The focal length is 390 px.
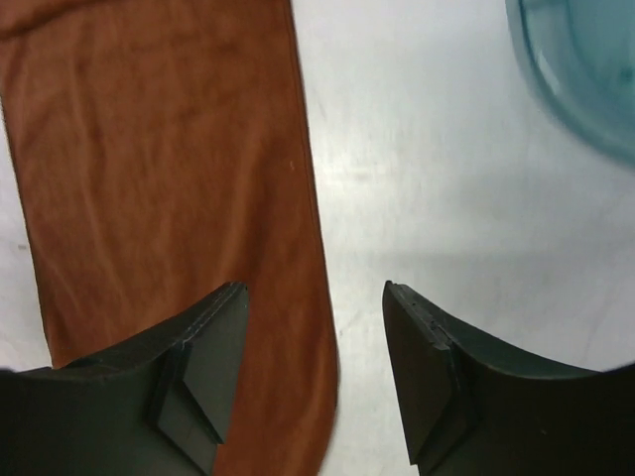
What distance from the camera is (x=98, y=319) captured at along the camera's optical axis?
0.350 metres

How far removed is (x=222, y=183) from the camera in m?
0.293

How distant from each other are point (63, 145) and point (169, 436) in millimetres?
348

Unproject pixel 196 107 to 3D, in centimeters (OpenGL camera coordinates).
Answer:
(-8.8, 9.6, -29.0)

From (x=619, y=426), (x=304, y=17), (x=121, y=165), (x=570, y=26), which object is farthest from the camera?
(x=121, y=165)

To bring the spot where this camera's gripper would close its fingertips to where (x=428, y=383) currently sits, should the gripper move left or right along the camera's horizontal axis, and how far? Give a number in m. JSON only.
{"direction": "right", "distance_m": 0.029}

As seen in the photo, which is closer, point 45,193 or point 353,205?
point 353,205

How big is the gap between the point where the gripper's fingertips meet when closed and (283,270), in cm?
13.7

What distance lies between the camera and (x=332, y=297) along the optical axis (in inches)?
10.95

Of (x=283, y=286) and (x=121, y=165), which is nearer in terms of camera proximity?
(x=283, y=286)

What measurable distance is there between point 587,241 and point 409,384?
0.587 ft

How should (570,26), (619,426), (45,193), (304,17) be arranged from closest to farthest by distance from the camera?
(619,426) < (570,26) < (304,17) < (45,193)

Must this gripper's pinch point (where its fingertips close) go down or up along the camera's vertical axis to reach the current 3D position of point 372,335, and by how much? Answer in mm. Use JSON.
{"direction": "down", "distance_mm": 50}

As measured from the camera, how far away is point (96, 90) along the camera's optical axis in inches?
12.47

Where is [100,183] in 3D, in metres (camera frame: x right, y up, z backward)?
(-0.183, 0.045, -0.330)

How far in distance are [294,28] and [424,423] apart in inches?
10.13

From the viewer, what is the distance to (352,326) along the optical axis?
0.276 metres

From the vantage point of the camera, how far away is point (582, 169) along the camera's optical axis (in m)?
0.221

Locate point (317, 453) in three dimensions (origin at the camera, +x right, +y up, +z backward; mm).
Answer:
(1, -164, -293)

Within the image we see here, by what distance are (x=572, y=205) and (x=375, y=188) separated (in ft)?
0.381

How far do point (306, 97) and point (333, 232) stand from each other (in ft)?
0.312

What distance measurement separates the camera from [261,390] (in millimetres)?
301

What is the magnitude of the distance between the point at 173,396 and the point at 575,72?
25.2 cm

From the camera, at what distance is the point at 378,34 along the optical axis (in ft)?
0.816

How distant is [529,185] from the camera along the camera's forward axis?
23.1 cm

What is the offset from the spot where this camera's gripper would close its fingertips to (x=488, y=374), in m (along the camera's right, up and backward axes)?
(0.030, -0.003, 0.088)

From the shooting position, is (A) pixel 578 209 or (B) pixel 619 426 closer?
(B) pixel 619 426
